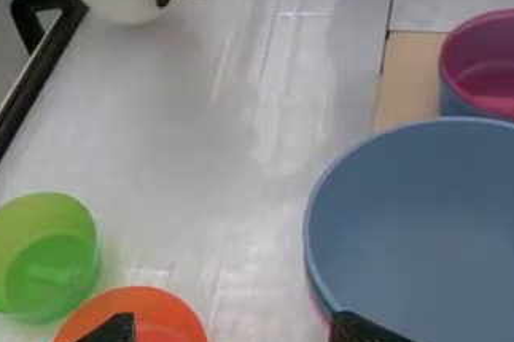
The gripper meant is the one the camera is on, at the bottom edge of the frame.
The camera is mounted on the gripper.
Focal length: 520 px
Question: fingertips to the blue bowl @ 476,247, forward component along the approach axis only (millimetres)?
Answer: Around 163 millimetres

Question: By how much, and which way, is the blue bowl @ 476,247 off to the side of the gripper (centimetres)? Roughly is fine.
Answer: Right 15 centimetres

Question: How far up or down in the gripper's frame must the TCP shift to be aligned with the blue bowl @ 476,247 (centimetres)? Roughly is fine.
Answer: Down 4 centimetres

